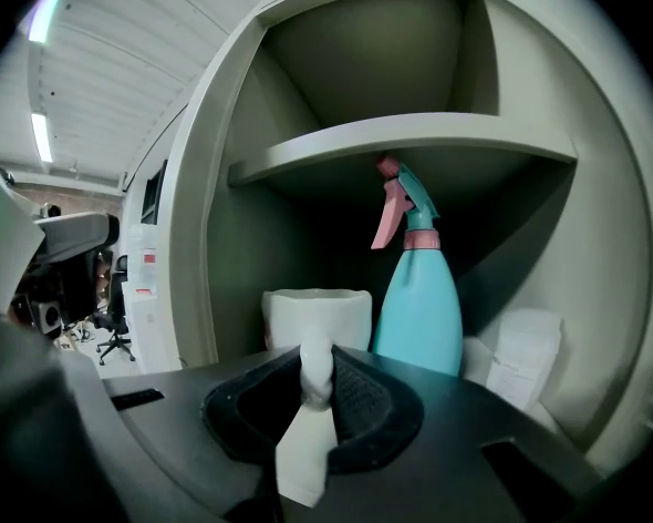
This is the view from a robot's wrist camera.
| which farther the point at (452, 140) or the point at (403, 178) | The point at (403, 178). |
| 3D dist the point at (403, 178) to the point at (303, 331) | 13.1 centimetres. |
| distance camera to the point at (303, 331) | 11.0 centimetres. |
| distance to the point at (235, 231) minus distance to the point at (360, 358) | 4.9 centimetres. |
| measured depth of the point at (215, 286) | 11.3 centimetres. |
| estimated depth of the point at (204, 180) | 8.4 centimetres. |
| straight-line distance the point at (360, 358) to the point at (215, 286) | 11.4 centimetres. |
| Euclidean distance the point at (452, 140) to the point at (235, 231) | 17.1 centimetres. |
